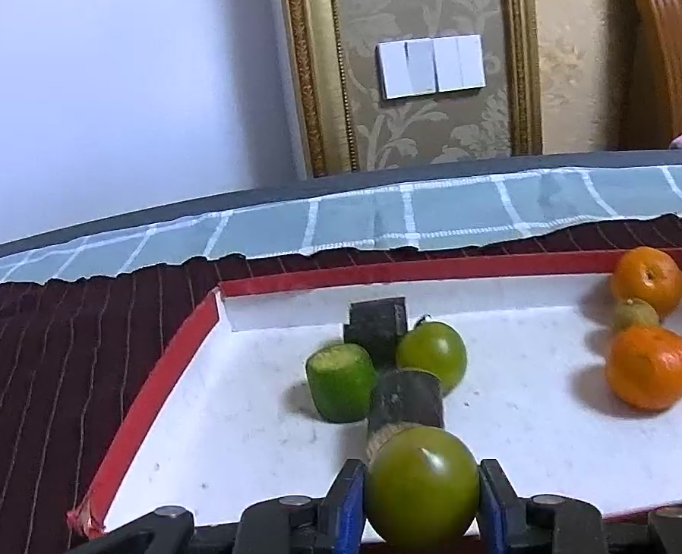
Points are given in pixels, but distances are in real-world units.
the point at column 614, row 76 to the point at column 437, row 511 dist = 110.9 centimetres
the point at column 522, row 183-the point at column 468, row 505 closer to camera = The point at column 468, row 505
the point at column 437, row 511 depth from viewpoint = 12.6 centimetres
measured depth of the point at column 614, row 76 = 99.3 centimetres
